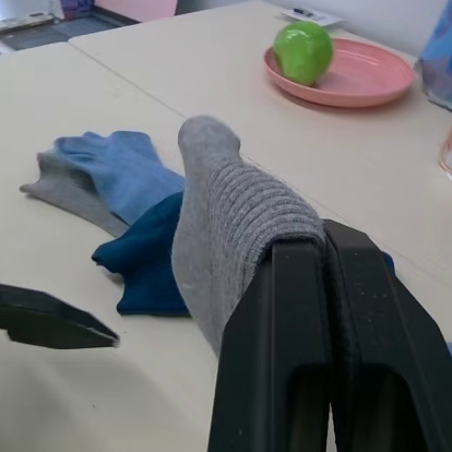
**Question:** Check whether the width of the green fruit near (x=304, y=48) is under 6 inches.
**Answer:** Yes

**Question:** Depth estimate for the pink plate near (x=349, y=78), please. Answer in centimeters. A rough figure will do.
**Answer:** Its depth is about 57 centimeters.

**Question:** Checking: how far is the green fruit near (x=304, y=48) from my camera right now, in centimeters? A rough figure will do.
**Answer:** About 51 centimeters.

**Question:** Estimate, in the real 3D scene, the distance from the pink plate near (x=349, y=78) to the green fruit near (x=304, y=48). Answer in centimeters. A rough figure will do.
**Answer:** Best guess: 9 centimeters.

